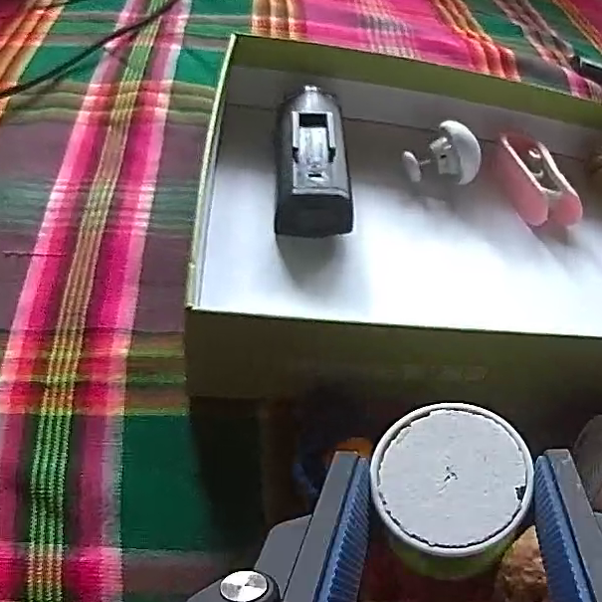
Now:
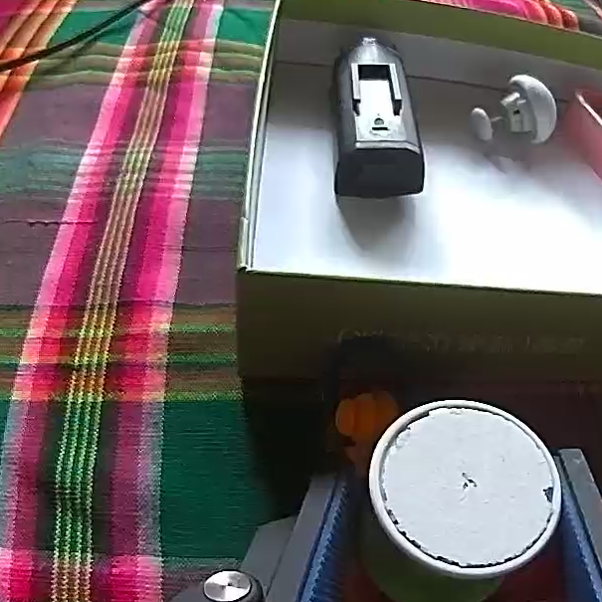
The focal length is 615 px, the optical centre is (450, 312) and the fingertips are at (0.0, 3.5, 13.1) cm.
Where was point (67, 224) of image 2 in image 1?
[38, 256]
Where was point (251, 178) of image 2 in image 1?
[199, 220]
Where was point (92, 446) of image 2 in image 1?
[62, 453]
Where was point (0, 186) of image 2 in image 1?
out of view
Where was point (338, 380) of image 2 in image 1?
[274, 401]
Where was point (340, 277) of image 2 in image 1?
[274, 315]
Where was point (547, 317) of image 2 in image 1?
[461, 351]
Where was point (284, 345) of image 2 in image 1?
[225, 372]
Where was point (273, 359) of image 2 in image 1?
[216, 383]
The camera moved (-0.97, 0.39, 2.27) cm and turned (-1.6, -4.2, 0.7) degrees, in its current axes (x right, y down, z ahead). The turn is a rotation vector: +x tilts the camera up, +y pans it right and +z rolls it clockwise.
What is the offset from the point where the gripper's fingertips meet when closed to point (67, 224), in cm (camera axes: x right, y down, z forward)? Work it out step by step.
Same point in image 1: (38, 256)
Lens distortion: too large to triangulate
Estimated depth ≈ 15.0 cm
Right of the camera ≈ -11.0 cm
Down from the camera ≈ -2.5 cm
From the fingertips = (right, down, depth) − fingertips = (-11.0, -2.5, 15.0) − (0.0, 3.5, 13.1) = (-11.0, -6.0, 1.9) cm
Is that point where the fingertips would close? no
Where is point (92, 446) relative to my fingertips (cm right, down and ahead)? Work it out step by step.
Same point in image 1: (62, 453)
Lens distortion: too large to triangulate
Estimated depth ≈ 11.6 cm
Right of the camera ≈ -7.9 cm
Down from the camera ≈ 2.9 cm
From the fingertips = (right, down, depth) − fingertips = (-7.9, 2.9, 11.6) − (0.0, 3.5, 13.1) = (-7.9, -0.6, -1.5) cm
Is that point where the fingertips would close? no
